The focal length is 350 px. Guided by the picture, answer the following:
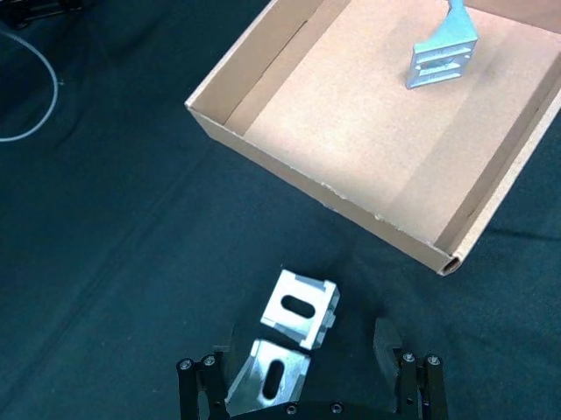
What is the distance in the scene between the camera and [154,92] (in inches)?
11.93

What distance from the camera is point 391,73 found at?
25.7 cm

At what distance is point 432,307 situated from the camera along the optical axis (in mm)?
199

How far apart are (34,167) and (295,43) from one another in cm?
25.1

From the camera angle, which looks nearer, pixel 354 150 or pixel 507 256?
pixel 507 256

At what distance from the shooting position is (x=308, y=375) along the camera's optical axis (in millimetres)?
200

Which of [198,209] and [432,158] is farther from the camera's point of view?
[198,209]

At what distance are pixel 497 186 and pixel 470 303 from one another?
68mm

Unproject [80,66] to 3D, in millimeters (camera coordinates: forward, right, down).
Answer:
(335, -196, -142)

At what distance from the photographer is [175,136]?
0.281 meters

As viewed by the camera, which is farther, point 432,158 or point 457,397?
point 432,158

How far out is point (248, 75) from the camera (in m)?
0.270

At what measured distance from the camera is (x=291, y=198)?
0.789 feet

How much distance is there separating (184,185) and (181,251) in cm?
5.2

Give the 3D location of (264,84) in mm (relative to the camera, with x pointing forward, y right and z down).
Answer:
(279, -13, -103)

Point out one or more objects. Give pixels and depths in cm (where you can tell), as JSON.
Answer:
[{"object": "silver angle iron", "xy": [267, 378], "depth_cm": 19.9}, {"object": "black table", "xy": [105, 262], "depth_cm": 25.4}, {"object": "cardboard box", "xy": [264, 150], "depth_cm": 21.5}, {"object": "grey cable", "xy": [55, 87]}]

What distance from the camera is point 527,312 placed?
0.618 ft
